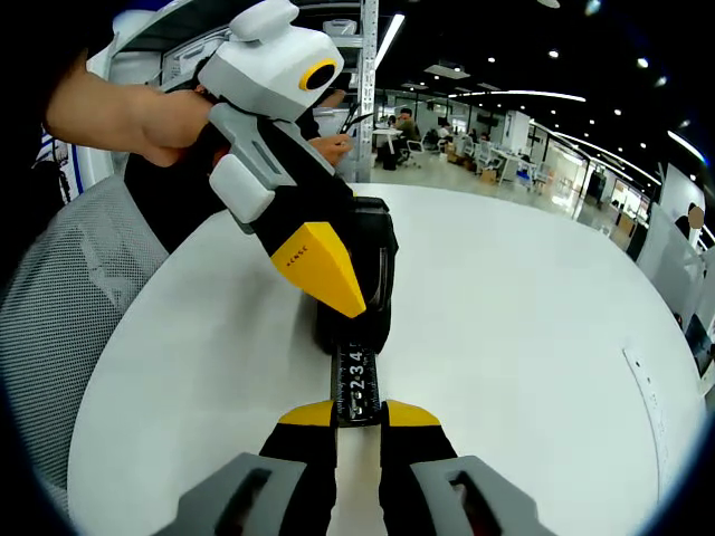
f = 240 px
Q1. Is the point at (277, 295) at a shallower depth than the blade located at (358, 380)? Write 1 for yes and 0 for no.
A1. 0

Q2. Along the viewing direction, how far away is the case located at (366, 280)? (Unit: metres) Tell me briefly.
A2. Seen from the camera, the case located at (366, 280) lies at a depth of 0.126 metres.

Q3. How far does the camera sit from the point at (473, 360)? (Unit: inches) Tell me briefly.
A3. From the viewpoint of this photo, the point at (473, 360) is 6.0 inches away.

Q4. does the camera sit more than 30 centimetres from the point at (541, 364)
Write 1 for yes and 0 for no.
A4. 0

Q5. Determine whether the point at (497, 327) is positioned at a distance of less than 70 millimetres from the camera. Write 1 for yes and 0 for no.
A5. 0

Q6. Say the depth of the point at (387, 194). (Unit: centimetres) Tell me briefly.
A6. The camera sees the point at (387, 194) at a depth of 42.1 centimetres.

